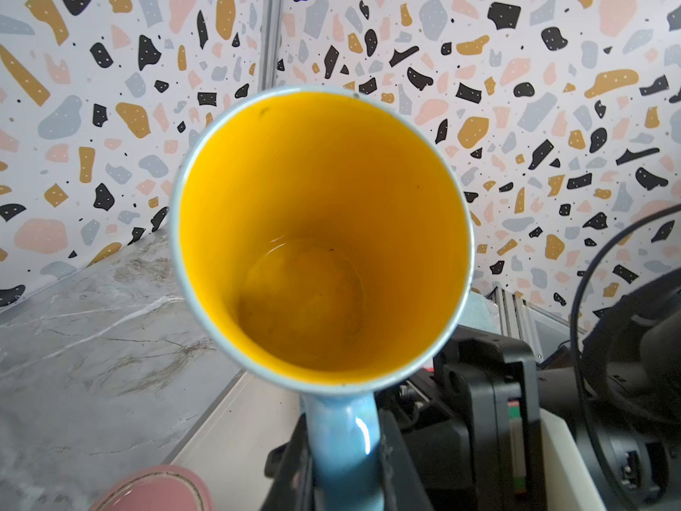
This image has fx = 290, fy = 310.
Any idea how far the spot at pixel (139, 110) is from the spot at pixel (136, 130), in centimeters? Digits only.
3.0
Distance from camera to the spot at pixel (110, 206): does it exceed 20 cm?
Yes.
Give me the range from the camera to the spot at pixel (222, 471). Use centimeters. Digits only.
31.7
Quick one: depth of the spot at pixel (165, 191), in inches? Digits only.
23.2
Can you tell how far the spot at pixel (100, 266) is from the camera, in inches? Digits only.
19.0
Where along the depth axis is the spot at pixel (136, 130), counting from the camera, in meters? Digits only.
0.488
